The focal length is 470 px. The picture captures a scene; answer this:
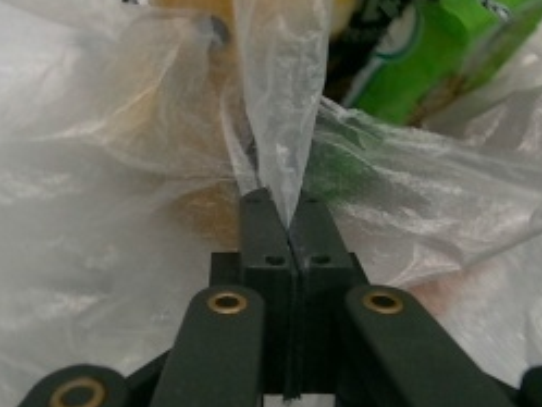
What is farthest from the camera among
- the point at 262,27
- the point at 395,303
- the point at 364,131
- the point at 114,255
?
the point at 114,255

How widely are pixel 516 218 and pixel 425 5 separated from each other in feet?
0.245

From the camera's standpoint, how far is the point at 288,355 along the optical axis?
0.276 ft

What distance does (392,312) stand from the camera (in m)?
0.073

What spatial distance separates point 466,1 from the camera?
0.152 m

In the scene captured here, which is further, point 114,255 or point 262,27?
point 114,255

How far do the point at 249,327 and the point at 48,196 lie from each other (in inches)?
5.44

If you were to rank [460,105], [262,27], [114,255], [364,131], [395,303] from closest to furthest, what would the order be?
1. [395,303]
2. [262,27]
3. [364,131]
4. [114,255]
5. [460,105]

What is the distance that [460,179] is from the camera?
0.154 meters

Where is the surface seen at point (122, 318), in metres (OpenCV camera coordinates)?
(-0.054, 0.042, 0.166)

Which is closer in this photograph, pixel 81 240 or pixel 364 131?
pixel 364 131

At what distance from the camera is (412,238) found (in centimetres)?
15.1

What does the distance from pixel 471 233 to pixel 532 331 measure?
0.074 meters

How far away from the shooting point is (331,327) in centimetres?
8.2

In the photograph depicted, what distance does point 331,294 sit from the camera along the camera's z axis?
0.083 m

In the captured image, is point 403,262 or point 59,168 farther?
point 59,168

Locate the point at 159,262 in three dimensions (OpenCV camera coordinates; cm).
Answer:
(-4.0, 2.1, 16.6)

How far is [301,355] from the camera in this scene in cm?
8.3

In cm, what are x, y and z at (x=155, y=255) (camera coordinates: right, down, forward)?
(-4.2, 1.9, 16.7)

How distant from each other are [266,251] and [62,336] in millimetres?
113

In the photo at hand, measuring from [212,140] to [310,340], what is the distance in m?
0.082

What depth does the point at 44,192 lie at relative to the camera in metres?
0.177
